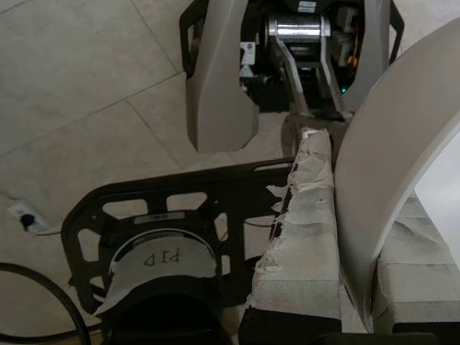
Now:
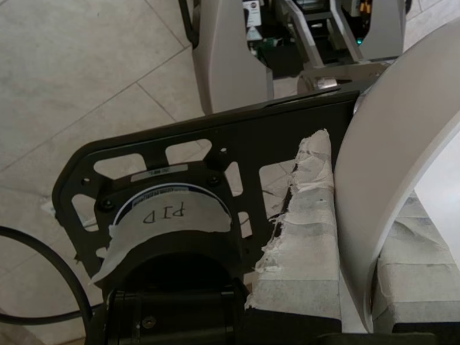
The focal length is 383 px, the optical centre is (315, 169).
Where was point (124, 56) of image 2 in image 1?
[118, 73]
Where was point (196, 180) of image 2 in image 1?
[190, 227]
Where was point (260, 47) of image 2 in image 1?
[250, 82]
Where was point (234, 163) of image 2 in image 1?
[223, 214]
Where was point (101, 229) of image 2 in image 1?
[100, 261]
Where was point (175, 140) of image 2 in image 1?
[177, 190]
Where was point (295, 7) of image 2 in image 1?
[288, 53]
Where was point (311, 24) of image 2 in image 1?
[301, 70]
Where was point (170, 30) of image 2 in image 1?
[166, 55]
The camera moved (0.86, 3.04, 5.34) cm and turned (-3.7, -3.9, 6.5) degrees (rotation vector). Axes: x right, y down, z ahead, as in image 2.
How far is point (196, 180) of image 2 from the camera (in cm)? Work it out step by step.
Match in image 1: (190, 227)
Lens distortion: small
Corrected for the turn = (190, 227) rotated by (3.7, 3.9, -6.5) degrees = (225, 213)
Shift in y = 213 − 180 = 33 px
Pixels from centre = 213 − 169 = 44 px
Depth = (focal length × move down − pixels from centre × move ahead) ÷ shift = (383 × 3.04 − 44 × 5.34) ÷ 33 = (1164.32 − 234.96) ÷ 33 = 929.36 ÷ 33 = 28.2 cm
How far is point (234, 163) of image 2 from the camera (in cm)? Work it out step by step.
Match in image 1: (223, 214)
Lens distortion: small
Corrected for the turn = (223, 214) rotated by (3.7, 3.9, -6.5) degrees = (255, 197)
Shift in y = 197 − 163 = 34 px
Pixels from centre = 197 − 169 = 28 px
Depth = (focal length × move down − pixels from centre × move ahead) ÷ shift = (383 × 3.04 − 28 × 5.34) ÷ 34 = (1164.32 − 149.52) ÷ 34 = 1014.8 ÷ 34 = 29.8 cm
